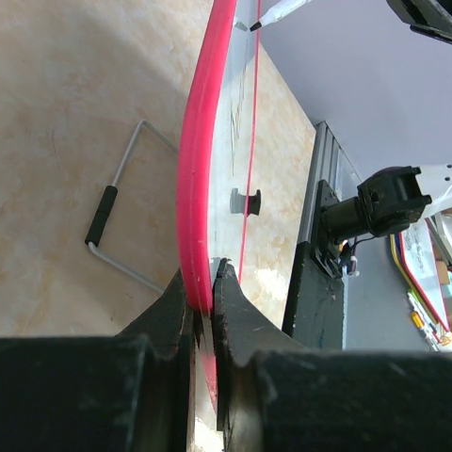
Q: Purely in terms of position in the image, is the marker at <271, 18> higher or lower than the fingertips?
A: Higher.
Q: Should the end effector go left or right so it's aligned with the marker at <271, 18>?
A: Right.
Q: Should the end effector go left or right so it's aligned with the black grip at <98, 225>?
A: Left.
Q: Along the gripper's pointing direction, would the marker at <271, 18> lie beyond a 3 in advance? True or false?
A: True
